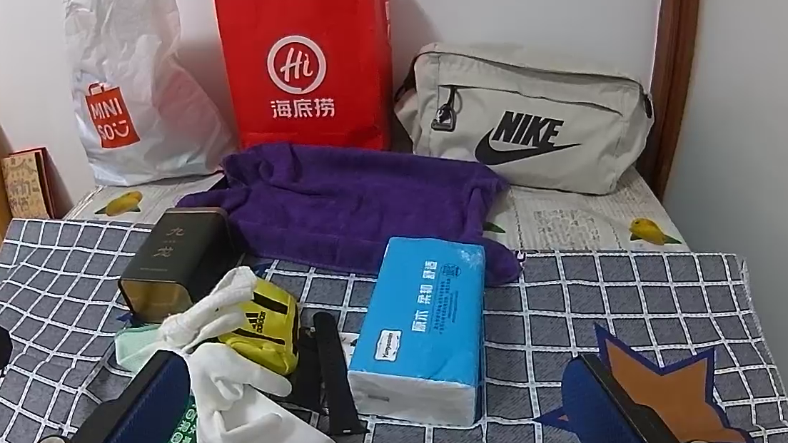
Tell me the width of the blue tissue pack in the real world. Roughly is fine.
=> Approximately 9 centimeters
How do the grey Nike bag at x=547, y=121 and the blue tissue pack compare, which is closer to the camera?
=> The blue tissue pack
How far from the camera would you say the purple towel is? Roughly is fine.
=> Approximately 55 centimeters
